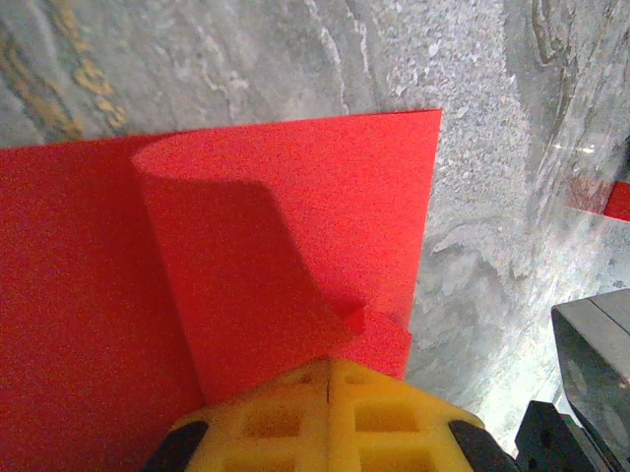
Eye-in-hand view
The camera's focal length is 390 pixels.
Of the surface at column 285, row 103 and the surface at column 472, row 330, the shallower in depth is the surface at column 285, row 103.
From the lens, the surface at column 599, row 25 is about 6.2 in away.
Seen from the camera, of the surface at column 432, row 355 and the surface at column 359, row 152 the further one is the surface at column 432, row 355.
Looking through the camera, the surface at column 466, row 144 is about 4.3 in away.
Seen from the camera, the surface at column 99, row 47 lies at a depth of 1.6 in.
